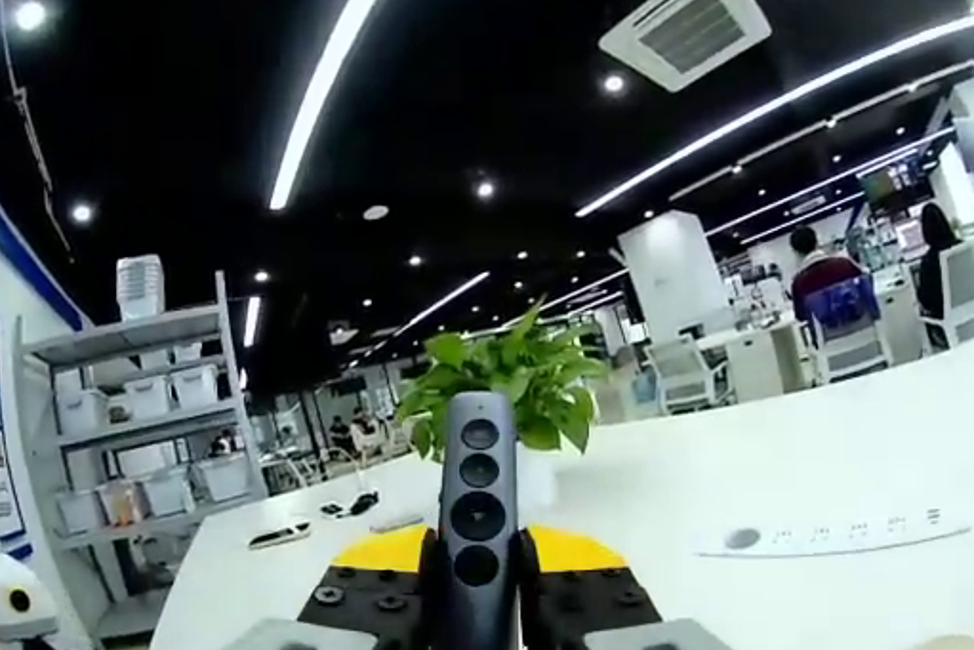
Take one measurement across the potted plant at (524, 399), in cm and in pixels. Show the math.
Physical size ≈ 28.3 cm
Endpoints: (432, 358), (590, 429)
Size in pixels = √((590 - 432)² + (429 - 358)²) = 173 px
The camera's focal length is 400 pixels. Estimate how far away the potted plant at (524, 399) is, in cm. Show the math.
Distance from the camera = focal length · physical size / size in pixels = 400 · 28.3 / 173 = 65.4 cm
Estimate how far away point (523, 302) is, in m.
5.432
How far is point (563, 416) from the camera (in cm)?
61.0
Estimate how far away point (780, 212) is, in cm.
449.4
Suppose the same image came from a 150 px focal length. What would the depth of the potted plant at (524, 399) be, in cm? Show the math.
Distance from the camera = focal length · physical size / size in pixels = 150 · 28.3 / 173 = 24.5 cm
